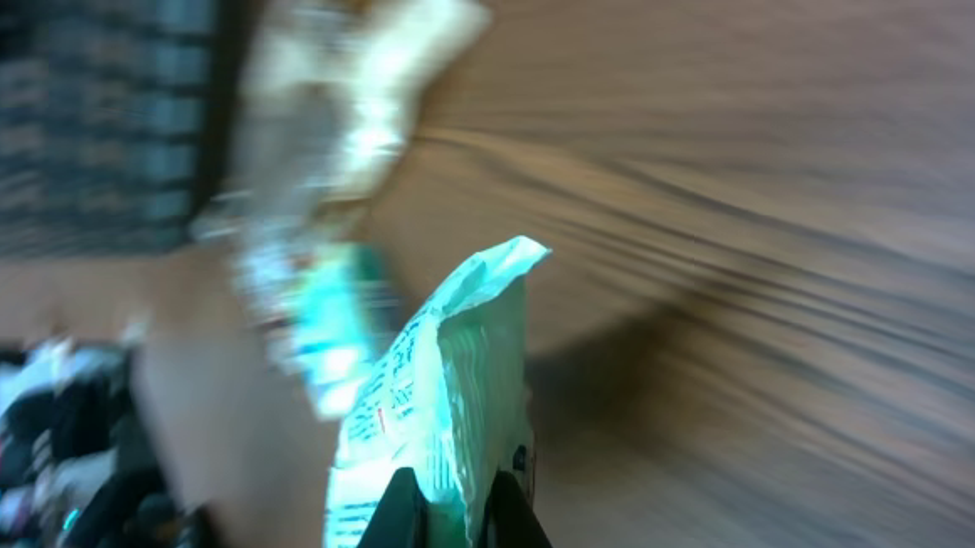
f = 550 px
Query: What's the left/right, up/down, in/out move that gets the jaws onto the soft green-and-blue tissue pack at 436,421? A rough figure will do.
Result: left by 1 cm, up by 2 cm and back by 0 cm
